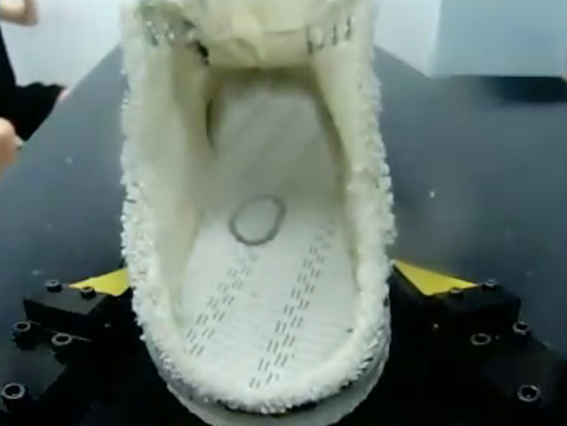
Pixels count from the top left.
<question>The surface at [508, 93] or the surface at [542, 178], which one's closer?
A: the surface at [542, 178]
B: the surface at [508, 93]</question>
<answer>A: the surface at [542, 178]</answer>
<question>Figure out whether the surface at [479, 136] or the surface at [446, 50] is nearer the camera.
A: the surface at [446, 50]
B: the surface at [479, 136]</question>
<answer>B: the surface at [479, 136]</answer>
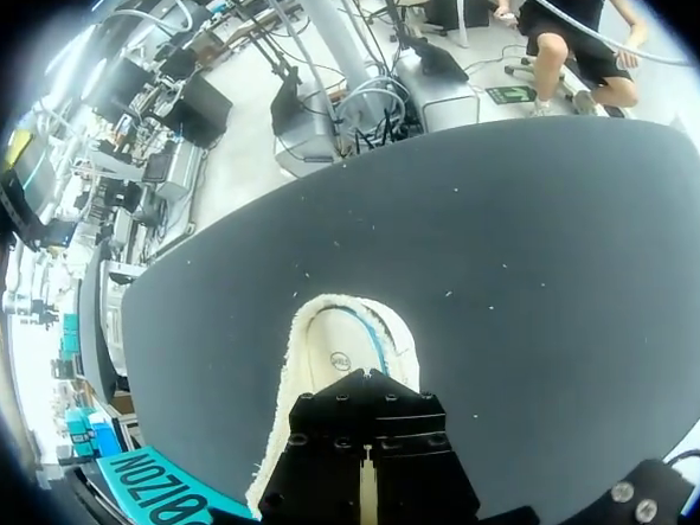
<question>The surface at [471, 82] or the surface at [492, 232], which one's closer?
A: the surface at [471, 82]
B: the surface at [492, 232]</question>
<answer>B: the surface at [492, 232]</answer>
<question>Figure out whether the surface at [543, 441] or the surface at [514, 147] is nearer the camera.
A: the surface at [543, 441]
B: the surface at [514, 147]</question>
<answer>A: the surface at [543, 441]</answer>
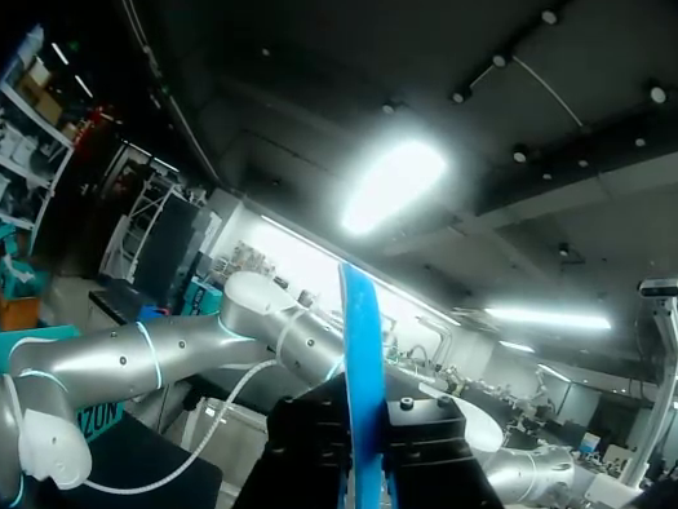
<question>The surface at [589, 168] or the surface at [335, 102], which one's closer?
A: the surface at [335, 102]
B: the surface at [589, 168]</question>
<answer>B: the surface at [589, 168]</answer>
<question>Figure out whether the surface at [558, 100] or the surface at [337, 251] is nearer the camera.
A: the surface at [337, 251]
B: the surface at [558, 100]</question>
<answer>B: the surface at [558, 100]</answer>
